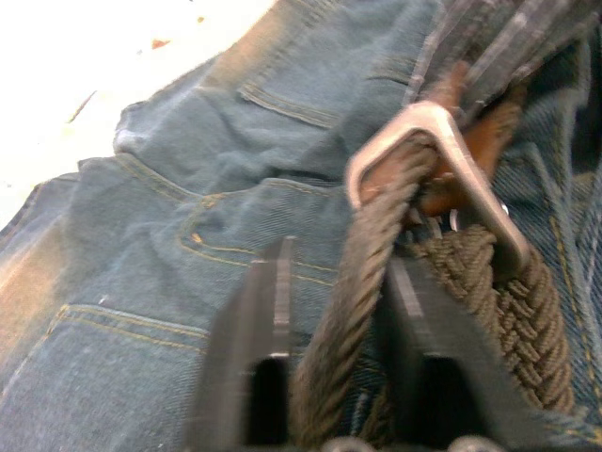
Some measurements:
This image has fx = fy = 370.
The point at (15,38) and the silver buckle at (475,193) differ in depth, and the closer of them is the silver buckle at (475,193).
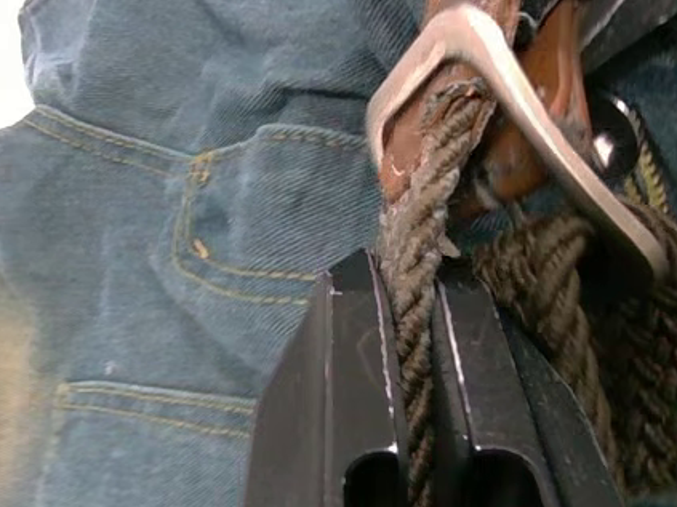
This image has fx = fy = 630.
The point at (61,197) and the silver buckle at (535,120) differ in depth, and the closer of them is the silver buckle at (535,120).
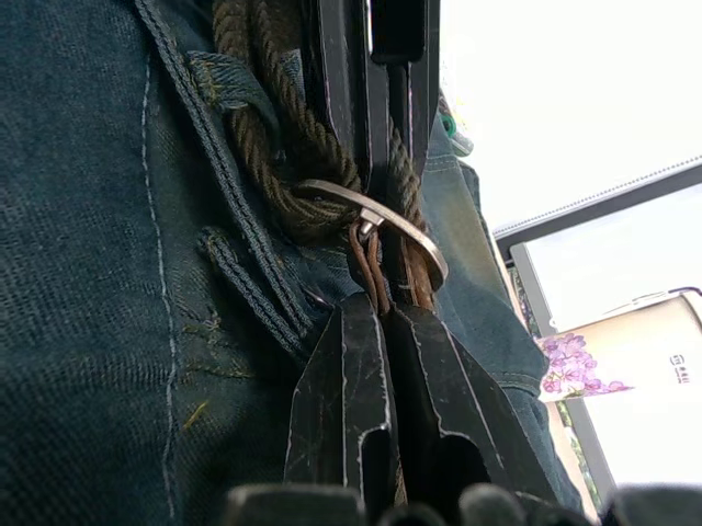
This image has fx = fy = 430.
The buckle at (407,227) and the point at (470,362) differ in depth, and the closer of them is the point at (470,362).
